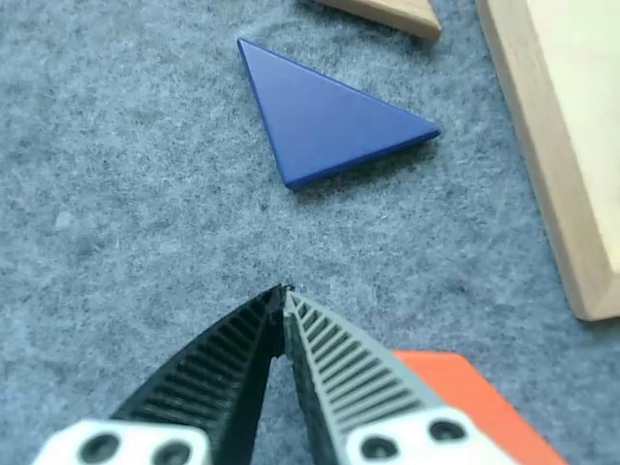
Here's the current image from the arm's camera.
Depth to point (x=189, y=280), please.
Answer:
5.4 in
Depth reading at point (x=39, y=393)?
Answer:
5.5 in
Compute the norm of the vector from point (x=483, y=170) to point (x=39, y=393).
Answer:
6.0 in
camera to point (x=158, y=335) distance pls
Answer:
5.4 in
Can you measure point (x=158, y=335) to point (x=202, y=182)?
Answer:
2.0 in
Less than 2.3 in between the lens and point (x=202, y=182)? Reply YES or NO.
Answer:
NO
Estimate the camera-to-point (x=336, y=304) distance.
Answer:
5.1 in
